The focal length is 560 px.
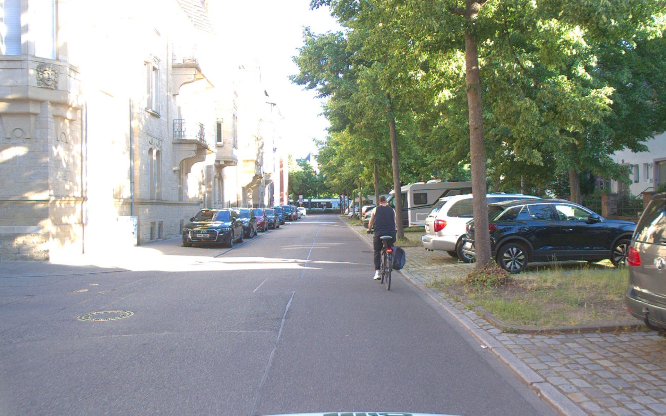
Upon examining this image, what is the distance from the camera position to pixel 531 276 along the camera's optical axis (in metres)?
10.5

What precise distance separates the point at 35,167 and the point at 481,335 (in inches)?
538

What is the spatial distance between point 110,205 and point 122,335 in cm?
1439

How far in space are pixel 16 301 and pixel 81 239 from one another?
25.7 ft

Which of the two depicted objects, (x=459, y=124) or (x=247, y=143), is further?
(x=247, y=143)

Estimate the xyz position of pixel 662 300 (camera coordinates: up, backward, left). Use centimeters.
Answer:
(-89, -547, -316)

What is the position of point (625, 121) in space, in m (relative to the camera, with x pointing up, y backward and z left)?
(2.64, -18.55, -9.50)

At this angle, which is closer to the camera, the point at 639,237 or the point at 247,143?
the point at 639,237

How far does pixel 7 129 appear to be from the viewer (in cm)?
1552

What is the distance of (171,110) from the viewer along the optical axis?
27.0 metres

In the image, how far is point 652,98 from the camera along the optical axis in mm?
18070

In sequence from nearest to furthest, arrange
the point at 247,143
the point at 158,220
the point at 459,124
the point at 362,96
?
the point at 362,96
the point at 158,220
the point at 459,124
the point at 247,143

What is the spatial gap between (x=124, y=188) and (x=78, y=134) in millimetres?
4155

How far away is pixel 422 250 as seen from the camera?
18670 millimetres

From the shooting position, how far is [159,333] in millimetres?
6708

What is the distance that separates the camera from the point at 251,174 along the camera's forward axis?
48349mm

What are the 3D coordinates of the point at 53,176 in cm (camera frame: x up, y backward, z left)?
(75, -1578, 803)

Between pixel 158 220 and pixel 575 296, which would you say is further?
pixel 158 220

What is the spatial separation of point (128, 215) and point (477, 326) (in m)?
17.6

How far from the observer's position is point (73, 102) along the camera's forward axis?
16.2 metres

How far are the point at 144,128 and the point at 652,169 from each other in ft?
79.7

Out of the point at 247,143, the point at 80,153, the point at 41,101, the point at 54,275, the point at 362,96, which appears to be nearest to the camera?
the point at 54,275

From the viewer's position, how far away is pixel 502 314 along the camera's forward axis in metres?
7.26
